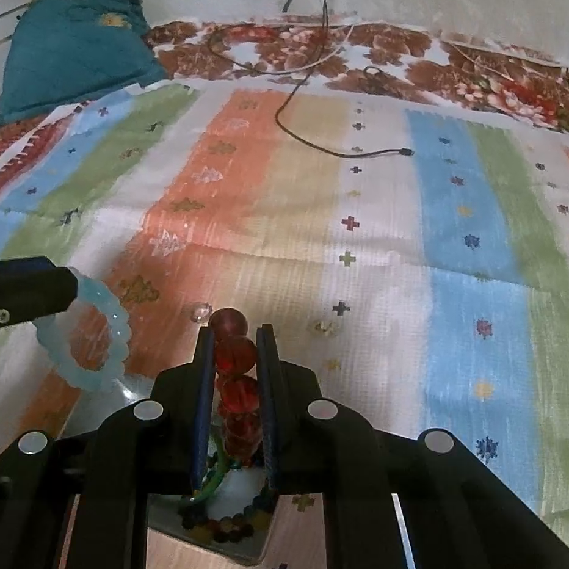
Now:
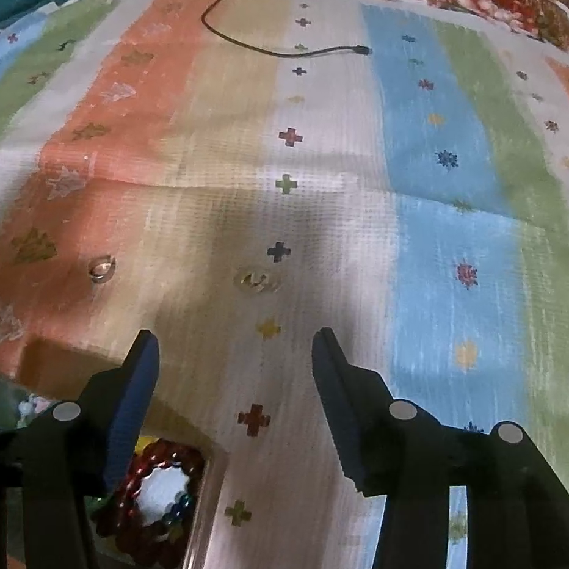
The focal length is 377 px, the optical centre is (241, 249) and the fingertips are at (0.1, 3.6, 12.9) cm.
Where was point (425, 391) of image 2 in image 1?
[451, 416]
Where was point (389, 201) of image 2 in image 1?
[425, 273]
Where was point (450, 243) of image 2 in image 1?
[472, 306]
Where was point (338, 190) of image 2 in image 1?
[386, 264]
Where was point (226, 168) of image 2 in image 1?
[301, 245]
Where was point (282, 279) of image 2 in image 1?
[343, 329]
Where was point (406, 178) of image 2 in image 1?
[439, 256]
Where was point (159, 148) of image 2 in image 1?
[246, 224]
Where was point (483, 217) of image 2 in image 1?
[500, 286]
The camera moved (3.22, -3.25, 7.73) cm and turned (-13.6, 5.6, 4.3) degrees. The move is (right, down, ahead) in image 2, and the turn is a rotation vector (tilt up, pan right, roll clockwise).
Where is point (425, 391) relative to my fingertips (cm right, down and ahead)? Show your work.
Match in image 1: (451, 416)
Lens distortion: too large to triangulate
Depth ~ 20.3 cm
Right of the camera ~ 11.5 cm
Down from the camera ~ 8.8 cm
From the fingertips = (right, down, depth) - fingertips = (11.5, 8.8, 20.3) - (0.1, 3.6, 12.9) = (11.4, 5.2, 7.4) cm
If I closed now, would that point be between the fingertips? no
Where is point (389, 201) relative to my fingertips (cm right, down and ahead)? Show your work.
Match in image 1: (425, 273)
Lens distortion: too large to triangulate
Depth ~ 26.0 cm
Right of the camera ~ 10.9 cm
Down from the camera ~ -3.6 cm
From the fingertips = (right, down, depth) - fingertips = (10.9, -3.6, 26.0) - (0.1, 3.6, 12.9) = (10.8, -7.2, 13.1) cm
If I closed now, would that point be between the fingertips? no
